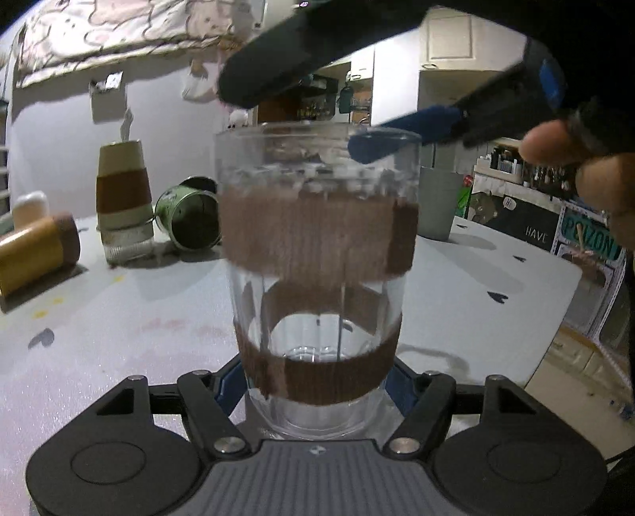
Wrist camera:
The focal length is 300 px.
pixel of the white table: (119, 318)
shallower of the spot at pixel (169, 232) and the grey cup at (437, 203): the spot at pixel (169, 232)
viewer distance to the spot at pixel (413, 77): 57.9 inches
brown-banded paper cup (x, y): (123, 199)
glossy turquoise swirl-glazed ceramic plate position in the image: not in this picture
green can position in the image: (191, 218)
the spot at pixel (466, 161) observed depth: 73.5 inches
